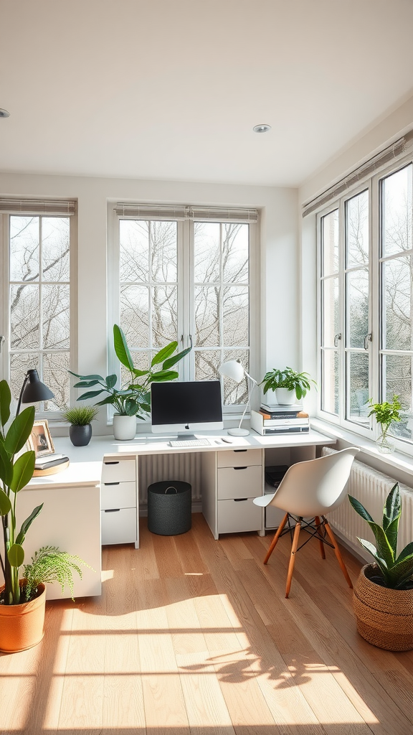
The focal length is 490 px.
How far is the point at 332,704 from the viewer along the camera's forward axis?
189 cm

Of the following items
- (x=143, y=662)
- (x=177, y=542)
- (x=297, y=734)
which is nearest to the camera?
(x=297, y=734)

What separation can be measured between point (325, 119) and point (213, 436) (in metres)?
2.23

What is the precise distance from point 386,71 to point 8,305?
2.96m

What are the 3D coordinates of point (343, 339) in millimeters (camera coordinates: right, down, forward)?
(995, -200, 3564)

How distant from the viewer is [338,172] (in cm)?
339

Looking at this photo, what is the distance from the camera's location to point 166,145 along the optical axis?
10.5ft

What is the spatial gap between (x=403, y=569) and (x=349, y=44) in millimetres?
2313

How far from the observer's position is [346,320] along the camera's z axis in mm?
3525

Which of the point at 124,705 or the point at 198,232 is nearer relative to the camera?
the point at 124,705

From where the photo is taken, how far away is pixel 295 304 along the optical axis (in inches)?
162

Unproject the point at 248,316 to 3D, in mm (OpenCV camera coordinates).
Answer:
(360, -440, 4223)

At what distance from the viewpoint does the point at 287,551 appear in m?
3.34

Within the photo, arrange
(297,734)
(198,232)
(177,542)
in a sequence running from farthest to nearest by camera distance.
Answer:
1. (198,232)
2. (177,542)
3. (297,734)

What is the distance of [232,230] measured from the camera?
418cm

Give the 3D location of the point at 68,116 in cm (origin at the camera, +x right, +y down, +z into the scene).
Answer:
(-79, -143, 280)

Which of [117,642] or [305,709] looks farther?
[117,642]

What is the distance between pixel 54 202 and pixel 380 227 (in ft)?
7.95

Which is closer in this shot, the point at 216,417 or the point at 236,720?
the point at 236,720

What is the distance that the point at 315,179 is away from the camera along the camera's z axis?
3.77 metres

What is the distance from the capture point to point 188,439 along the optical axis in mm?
3602

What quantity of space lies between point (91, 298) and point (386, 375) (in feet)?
7.27

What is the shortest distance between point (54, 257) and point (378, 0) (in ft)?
9.22
